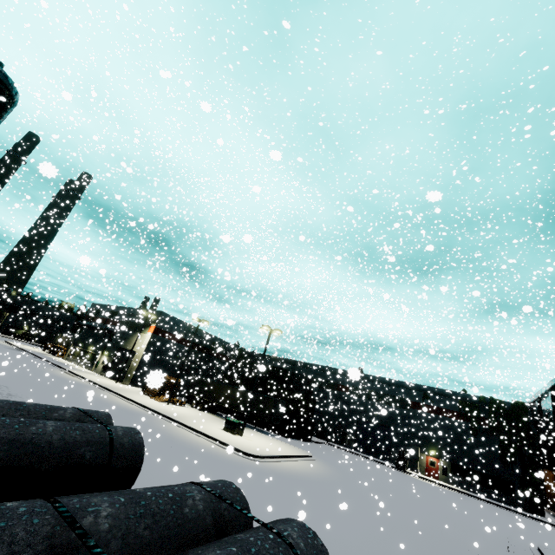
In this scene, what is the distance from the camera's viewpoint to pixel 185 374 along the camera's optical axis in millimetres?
45719

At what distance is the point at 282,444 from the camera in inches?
1053

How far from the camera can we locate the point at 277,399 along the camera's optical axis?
1326 inches

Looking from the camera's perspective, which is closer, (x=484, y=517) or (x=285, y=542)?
(x=285, y=542)

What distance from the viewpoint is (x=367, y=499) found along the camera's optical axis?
672 inches

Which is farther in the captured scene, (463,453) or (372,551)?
(463,453)

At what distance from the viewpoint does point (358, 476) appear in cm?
2359

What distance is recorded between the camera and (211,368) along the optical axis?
50406 millimetres

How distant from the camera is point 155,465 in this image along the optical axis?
40.9 feet

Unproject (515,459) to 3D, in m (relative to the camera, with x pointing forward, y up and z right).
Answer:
(31.83, -20.84, 27.30)

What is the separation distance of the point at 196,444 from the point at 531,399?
59988 millimetres

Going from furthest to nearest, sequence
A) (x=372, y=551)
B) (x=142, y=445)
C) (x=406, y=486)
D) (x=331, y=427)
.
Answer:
(x=331, y=427) > (x=406, y=486) > (x=372, y=551) > (x=142, y=445)

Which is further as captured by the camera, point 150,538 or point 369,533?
point 369,533

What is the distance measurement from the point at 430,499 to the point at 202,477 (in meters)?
23.2

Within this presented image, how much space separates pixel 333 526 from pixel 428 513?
1130 cm

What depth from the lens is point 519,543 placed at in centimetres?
1750

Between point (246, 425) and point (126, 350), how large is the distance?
72.2ft

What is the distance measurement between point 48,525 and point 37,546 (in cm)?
11

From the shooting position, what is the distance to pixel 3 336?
63312 millimetres

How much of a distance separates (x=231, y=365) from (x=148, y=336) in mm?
18999

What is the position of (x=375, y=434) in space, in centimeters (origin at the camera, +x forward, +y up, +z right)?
(4006, -2272, 1421)

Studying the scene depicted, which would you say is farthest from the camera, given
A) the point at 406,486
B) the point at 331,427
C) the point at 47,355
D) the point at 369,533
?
the point at 47,355

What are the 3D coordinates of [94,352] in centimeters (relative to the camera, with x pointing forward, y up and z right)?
(4634, -1253, -3049)
